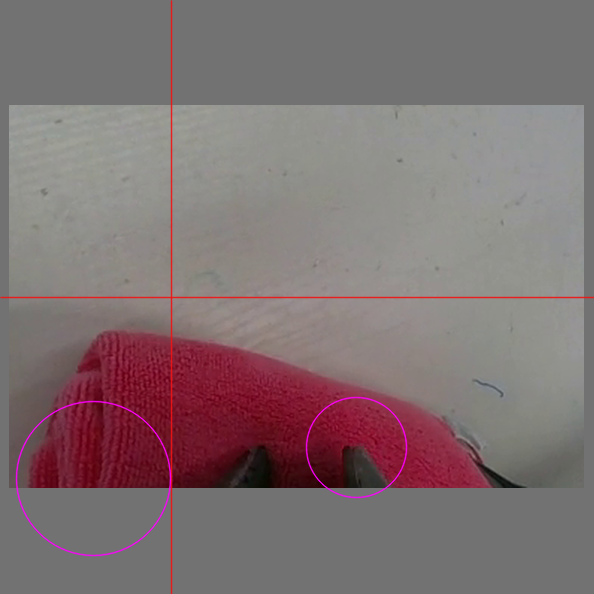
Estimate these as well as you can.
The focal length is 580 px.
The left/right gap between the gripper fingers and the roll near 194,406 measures 2.5cm left.
